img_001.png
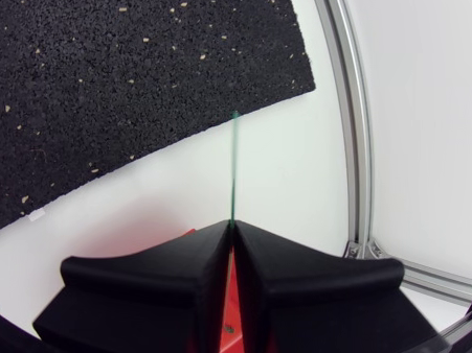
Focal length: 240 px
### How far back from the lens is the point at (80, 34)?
It's roughly 11.2 cm from the lens.

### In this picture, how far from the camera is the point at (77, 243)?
About 14.8 cm.

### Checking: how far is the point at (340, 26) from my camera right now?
It's about 26.7 cm away.

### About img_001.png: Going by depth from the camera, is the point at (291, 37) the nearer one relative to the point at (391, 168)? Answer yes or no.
Yes

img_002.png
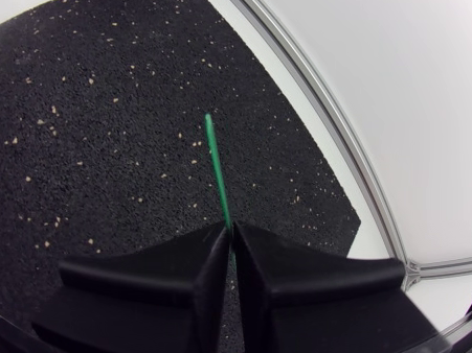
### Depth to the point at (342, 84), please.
Roughly 41.6 cm.

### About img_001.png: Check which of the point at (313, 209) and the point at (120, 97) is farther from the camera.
The point at (313, 209) sits farther back.

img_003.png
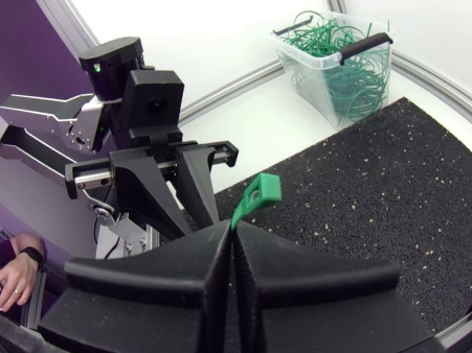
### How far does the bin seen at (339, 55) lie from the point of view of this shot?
The camera is 29.3 cm from the bin seen at (339, 55).

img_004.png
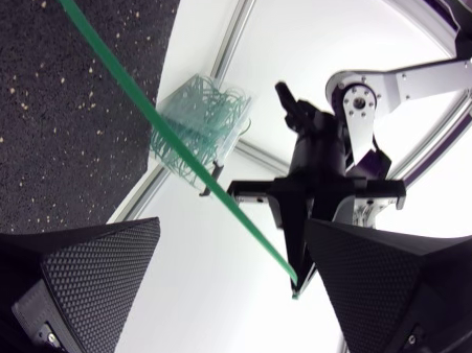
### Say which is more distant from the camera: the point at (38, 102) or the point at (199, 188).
The point at (199, 188) is further.

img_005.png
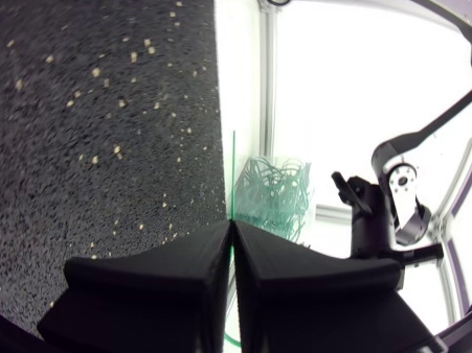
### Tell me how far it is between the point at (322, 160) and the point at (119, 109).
Looks like 71.1 cm.

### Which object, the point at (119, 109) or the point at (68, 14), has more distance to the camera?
The point at (119, 109).

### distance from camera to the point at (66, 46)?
The depth is 9.1 cm.

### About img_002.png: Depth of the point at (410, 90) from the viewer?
Looks like 33.2 cm.

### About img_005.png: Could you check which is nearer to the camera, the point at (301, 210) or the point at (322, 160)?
The point at (301, 210).

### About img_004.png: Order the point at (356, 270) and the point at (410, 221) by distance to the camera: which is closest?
Looks like the point at (356, 270).

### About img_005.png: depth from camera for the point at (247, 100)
Roughly 53.1 cm.

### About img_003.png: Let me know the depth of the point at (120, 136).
Roughly 20.1 cm from the viewpoint.

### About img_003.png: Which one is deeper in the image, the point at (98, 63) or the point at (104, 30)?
That's the point at (104, 30).

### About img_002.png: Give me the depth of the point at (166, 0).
27.3 cm.

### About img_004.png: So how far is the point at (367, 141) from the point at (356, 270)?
approx 19.6 cm

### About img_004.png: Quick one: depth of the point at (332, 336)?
56.8 cm, roughly.

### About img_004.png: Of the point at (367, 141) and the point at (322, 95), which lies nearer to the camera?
The point at (367, 141).

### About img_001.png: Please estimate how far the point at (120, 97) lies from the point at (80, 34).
Looks like 5.7 cm.

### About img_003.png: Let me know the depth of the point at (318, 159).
40.6 cm, roughly.

